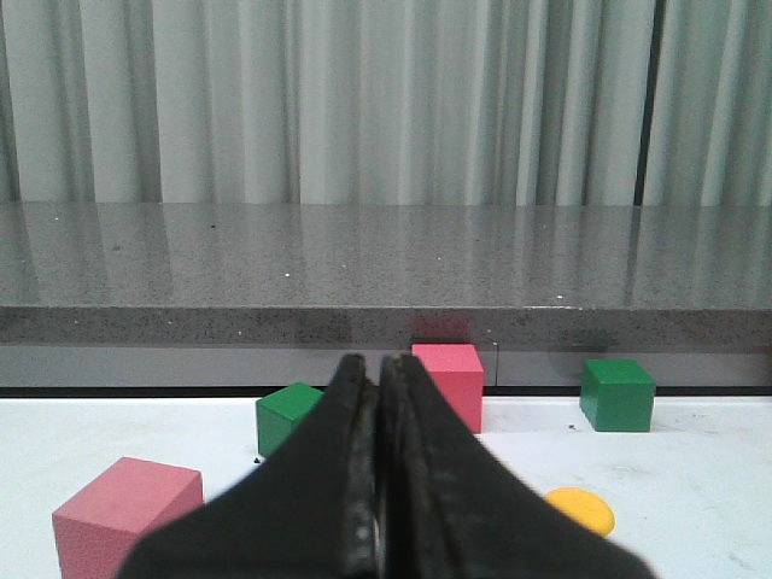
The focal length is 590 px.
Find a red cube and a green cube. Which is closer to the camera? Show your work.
Red cube: pixel (135, 497), depth ≈ 34.3 cm
Green cube: pixel (618, 389), depth ≈ 51.9 cm
Comparison: 34.3 < 51.9
Answer: red cube
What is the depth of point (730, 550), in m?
0.383
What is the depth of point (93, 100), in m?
1.115
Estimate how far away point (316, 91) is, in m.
1.125
